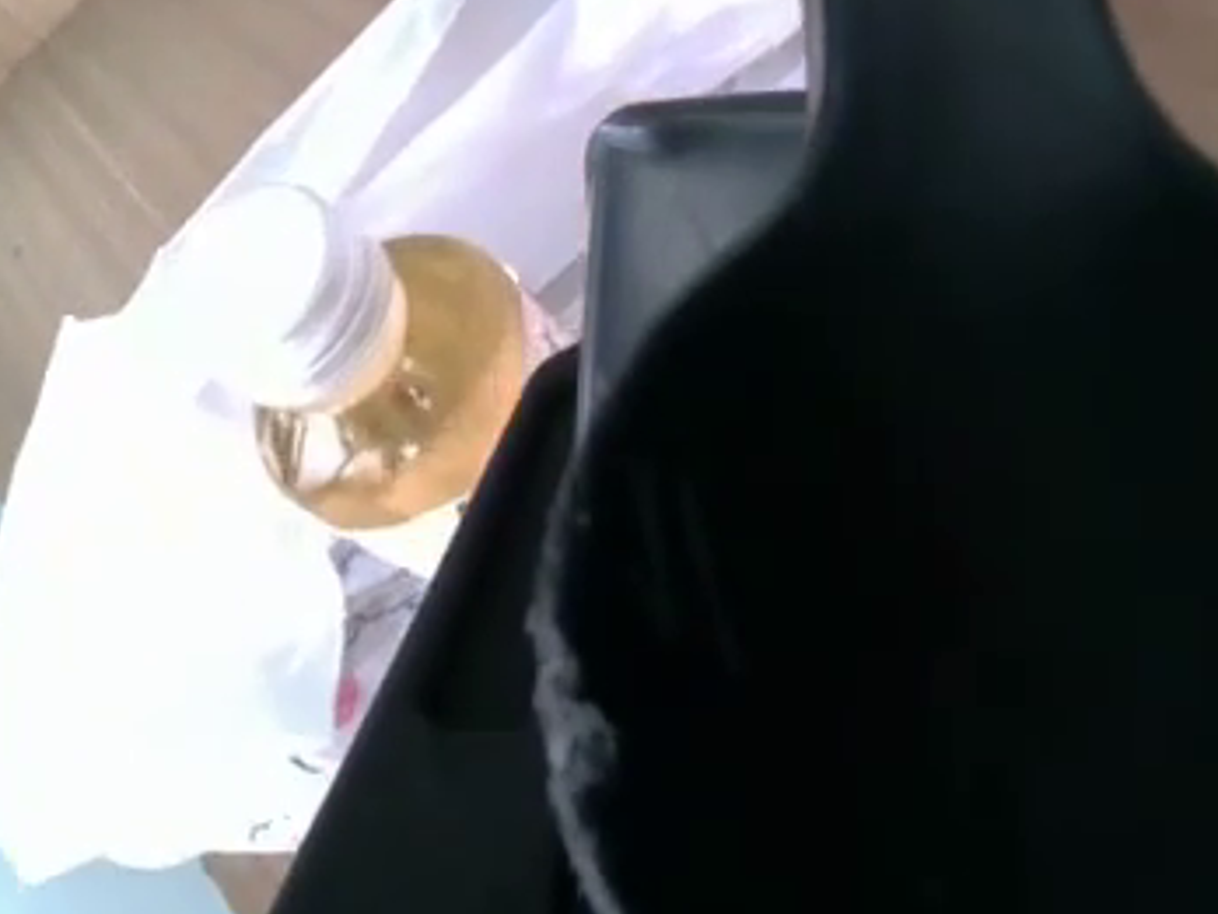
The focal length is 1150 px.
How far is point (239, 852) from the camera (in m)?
0.349
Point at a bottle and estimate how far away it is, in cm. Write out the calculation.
Location: (383, 337)
Endpoints: (270, 472), (399, 239)
Apparent size = sqrt((399 - 270)**2 + (472 - 239)**2) = 266 px
Actual size ~ 5.7 cm
Distance = focal length * actual size / apparent size = 1150 * 5.7 / 266 = 24.6 cm
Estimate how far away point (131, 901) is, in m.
1.205
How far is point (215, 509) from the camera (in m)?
0.313
